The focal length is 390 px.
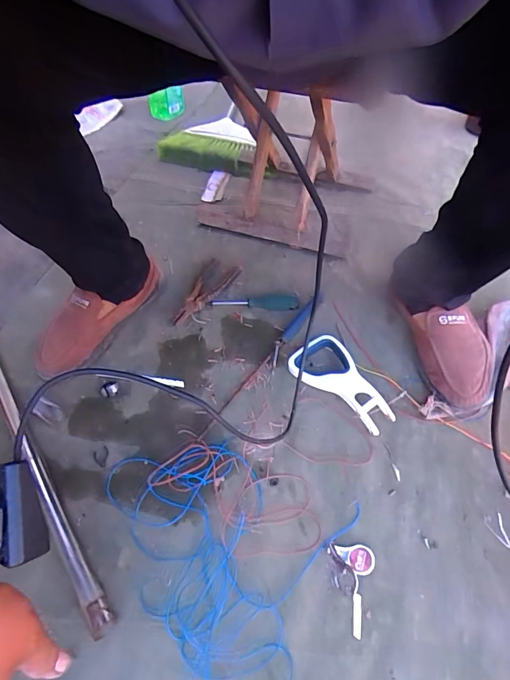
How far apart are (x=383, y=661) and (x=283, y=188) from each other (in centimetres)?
86.0

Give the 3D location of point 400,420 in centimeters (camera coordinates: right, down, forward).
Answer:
(20.3, 11.3, 54.0)

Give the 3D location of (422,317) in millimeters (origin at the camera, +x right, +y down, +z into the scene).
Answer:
(249, -33, 577)

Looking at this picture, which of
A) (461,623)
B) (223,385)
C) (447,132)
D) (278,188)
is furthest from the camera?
(447,132)

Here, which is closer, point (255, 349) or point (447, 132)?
point (255, 349)

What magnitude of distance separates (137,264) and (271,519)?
413mm

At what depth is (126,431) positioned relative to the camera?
0.540m

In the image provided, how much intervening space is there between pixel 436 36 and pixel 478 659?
0.529 metres

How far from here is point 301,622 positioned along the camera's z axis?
40.7cm

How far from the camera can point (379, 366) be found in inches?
23.59

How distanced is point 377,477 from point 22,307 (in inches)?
24.91

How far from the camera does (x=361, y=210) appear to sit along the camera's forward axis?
2.627 ft

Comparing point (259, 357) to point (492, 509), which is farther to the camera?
point (259, 357)

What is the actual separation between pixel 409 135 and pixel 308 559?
3.443ft

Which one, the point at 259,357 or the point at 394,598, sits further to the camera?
the point at 259,357

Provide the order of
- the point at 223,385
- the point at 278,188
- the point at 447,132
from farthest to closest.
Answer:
the point at 447,132 > the point at 278,188 > the point at 223,385

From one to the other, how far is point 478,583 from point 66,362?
0.592 meters

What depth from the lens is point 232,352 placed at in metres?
0.614

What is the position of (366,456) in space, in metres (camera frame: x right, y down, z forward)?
(0.148, 0.153, 0.511)

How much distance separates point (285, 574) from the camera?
433mm

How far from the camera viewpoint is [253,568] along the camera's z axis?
1.432 ft

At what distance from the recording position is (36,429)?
0.530 metres

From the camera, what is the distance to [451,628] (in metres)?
0.400
